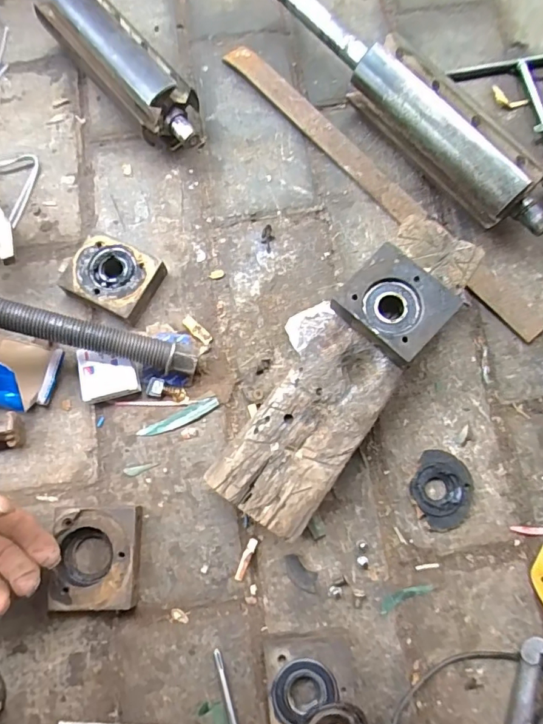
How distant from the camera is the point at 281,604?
39.8 cm

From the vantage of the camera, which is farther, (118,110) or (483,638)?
(118,110)

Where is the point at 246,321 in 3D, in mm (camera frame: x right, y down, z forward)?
(-26, -40, 469)

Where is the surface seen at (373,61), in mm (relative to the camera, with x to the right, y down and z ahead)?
(101, -297, 473)

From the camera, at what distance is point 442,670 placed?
1.275 feet

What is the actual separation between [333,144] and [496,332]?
0.265 m

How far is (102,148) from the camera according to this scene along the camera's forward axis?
530 millimetres

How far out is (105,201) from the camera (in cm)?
50.9

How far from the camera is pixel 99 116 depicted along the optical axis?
542 millimetres

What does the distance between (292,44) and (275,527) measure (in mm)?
551

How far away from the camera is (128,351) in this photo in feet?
1.365

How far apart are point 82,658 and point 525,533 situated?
39.8 centimetres

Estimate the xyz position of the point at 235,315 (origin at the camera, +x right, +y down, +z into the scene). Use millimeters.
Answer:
(-37, -46, 471)

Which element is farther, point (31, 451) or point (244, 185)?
point (244, 185)

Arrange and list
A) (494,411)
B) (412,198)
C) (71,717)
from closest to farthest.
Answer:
(71,717) → (494,411) → (412,198)

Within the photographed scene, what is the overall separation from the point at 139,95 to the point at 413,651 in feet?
1.894

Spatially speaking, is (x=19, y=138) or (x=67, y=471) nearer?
(x=67, y=471)

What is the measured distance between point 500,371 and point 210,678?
1.252 ft

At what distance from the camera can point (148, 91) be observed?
1.525 feet

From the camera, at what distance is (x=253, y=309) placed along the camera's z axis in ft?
1.554

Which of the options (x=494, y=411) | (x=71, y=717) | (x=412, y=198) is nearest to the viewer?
(x=71, y=717)

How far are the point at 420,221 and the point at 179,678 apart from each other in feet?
1.442

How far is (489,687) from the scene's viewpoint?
0.389m
